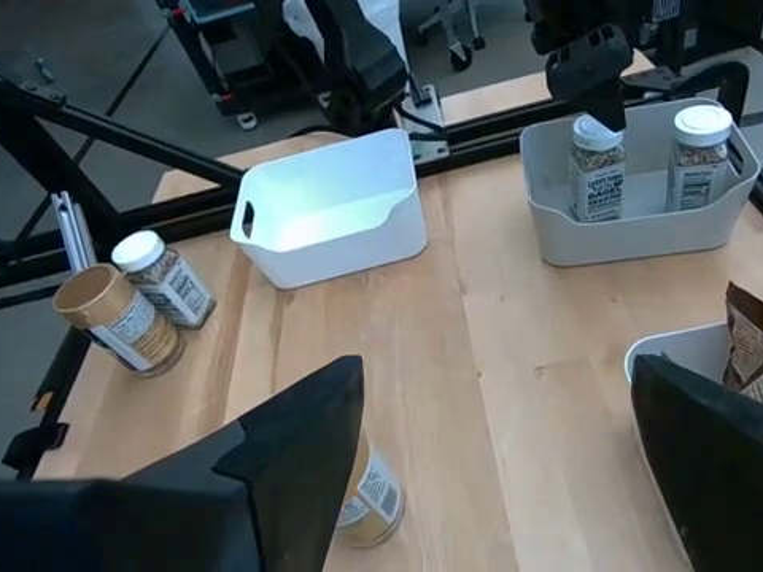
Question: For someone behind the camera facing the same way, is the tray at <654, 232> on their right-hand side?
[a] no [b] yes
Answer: b

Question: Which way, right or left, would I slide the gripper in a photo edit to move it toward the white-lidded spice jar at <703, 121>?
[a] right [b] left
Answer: a

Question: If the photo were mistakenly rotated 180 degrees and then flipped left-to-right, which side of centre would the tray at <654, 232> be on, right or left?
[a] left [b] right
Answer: b

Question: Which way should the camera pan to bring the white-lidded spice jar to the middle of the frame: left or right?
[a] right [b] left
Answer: a

